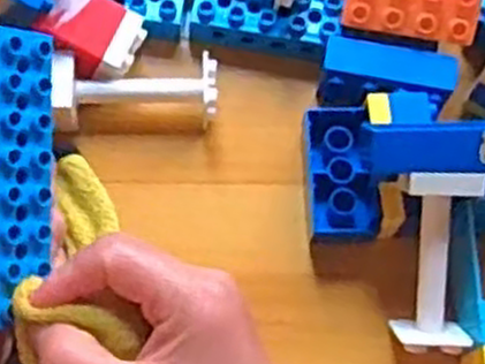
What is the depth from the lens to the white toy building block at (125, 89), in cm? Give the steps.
Edge pixels: (54, 93), (218, 93)
Physical span across the line of sight ~ 8.4 cm
Span in pixels = 218 - 54 = 164 px
Focal length ~ 890 px
Distance from the camera = focal length * physical span / span in pixels = 890 * 8.4 / 164 = 45.6 cm
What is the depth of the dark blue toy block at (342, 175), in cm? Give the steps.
Edge pixels: (336, 108), (347, 243)
Physical span across the line of sight ~ 6.5 cm
Span in pixels = sqrt((347 - 336)**2 + (243 - 108)**2) = 135 px
Distance from the camera = focal length * physical span / span in pixels = 890 * 6.5 / 135 = 42.9 cm
